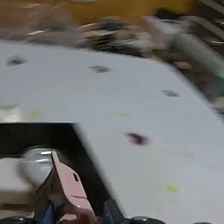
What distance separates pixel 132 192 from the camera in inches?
13.53

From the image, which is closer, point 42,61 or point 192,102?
point 42,61

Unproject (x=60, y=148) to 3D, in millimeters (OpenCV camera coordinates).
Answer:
(-56, 40, 308)

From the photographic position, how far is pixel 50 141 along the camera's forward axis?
297 mm

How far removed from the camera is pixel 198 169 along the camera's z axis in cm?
43.4

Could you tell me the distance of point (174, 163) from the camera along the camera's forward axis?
1.395ft

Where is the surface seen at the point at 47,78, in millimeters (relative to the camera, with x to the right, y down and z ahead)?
(-113, -61, 500)

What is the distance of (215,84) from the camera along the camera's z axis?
1.044m

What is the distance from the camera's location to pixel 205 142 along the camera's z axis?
509 millimetres

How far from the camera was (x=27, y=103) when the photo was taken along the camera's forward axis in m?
0.418

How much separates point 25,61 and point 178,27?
3.174ft

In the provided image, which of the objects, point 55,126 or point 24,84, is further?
point 24,84

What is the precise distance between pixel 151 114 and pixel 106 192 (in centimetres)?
29.8

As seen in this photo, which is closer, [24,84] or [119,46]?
[24,84]

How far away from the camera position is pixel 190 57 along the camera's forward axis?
113.0cm

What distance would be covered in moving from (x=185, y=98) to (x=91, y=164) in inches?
16.66

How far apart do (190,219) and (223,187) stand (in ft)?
0.355
